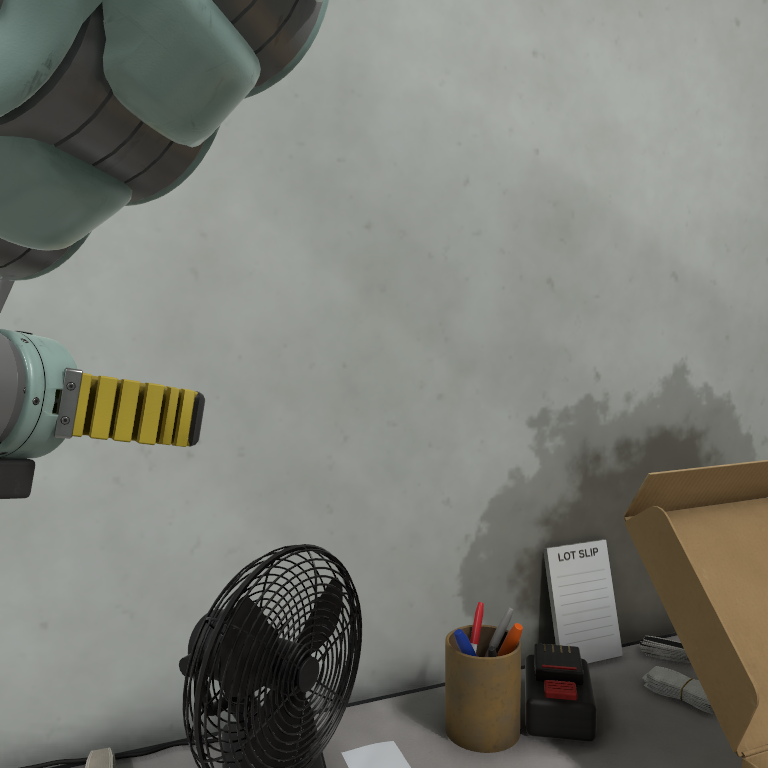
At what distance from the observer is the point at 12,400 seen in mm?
362

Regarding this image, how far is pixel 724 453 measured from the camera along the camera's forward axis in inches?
43.58

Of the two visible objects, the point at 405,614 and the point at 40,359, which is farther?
the point at 405,614

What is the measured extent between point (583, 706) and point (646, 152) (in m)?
0.727

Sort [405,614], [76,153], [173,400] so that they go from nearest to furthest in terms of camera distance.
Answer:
[76,153]
[173,400]
[405,614]

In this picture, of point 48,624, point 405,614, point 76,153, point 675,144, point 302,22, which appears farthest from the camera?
point 675,144

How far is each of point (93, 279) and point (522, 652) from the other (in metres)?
0.740

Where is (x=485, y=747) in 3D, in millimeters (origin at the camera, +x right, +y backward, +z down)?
(112, -789, 400)

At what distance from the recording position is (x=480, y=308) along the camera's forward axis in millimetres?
929

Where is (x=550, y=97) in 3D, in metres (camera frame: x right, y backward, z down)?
(0.218, -0.938, -0.375)

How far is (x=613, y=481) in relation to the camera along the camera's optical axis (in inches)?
40.70

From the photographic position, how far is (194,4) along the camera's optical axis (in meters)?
0.171

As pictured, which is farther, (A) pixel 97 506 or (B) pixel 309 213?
(B) pixel 309 213

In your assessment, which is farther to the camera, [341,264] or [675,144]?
[675,144]

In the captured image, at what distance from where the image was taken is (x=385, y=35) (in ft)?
2.788

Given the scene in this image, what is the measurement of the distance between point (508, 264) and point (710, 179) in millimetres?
362

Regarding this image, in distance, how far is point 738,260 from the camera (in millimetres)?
1081

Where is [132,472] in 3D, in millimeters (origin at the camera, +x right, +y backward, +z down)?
(-278, -791, 98)

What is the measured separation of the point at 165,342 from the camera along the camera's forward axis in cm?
79.1

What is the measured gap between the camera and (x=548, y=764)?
2.523 ft

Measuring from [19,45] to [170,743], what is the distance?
2.685ft

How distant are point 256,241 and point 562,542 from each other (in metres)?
0.587

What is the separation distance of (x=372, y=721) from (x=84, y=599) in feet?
1.185
